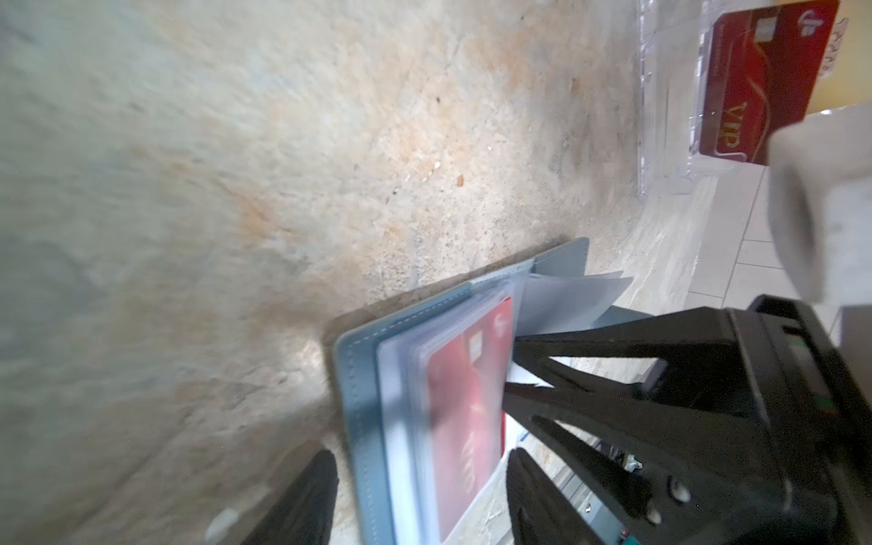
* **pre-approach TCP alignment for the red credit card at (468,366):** 19 mm right, 13 mm up.
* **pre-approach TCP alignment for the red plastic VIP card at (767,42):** 198 mm right, 127 mm up.
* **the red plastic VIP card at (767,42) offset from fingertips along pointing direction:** 148 mm.
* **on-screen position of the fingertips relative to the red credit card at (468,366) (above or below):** Below.
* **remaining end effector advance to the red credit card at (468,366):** 28 mm.
